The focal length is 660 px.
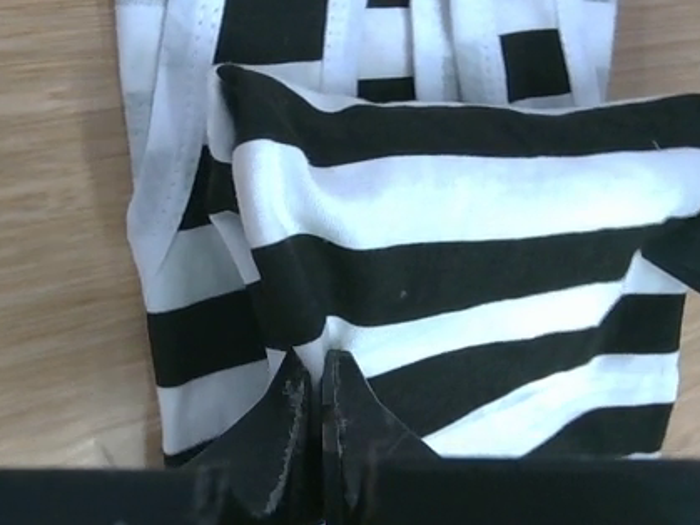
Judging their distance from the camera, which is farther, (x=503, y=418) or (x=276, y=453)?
(x=503, y=418)

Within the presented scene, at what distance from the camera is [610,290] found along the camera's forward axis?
0.595 ft

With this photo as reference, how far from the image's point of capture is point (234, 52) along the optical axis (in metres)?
0.157

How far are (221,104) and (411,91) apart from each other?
0.070 meters

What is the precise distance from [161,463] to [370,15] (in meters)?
0.134

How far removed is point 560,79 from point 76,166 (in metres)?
0.140

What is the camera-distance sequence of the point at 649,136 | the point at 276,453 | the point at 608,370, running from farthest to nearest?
the point at 608,370 → the point at 649,136 → the point at 276,453

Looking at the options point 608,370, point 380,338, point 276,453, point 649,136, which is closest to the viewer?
point 276,453

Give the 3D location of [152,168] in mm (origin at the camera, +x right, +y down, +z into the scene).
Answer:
(-46, -22, 154)

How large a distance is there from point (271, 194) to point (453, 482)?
0.325ft

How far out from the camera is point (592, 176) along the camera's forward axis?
15.9cm

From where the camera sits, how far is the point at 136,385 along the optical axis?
17.0 centimetres

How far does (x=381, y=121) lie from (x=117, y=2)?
0.065m

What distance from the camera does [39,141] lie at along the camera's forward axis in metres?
0.149

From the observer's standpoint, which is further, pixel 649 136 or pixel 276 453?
pixel 649 136

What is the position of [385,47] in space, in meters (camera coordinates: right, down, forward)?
(0.010, -0.059, 0.182)

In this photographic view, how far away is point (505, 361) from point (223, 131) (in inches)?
3.76

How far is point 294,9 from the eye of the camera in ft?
0.535

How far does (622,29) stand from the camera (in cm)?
22.9

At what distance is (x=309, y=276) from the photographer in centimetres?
13.6

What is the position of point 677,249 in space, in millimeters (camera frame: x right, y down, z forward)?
(92, -3, 186)

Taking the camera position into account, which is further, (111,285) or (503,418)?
(503,418)

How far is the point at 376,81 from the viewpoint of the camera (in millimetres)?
182
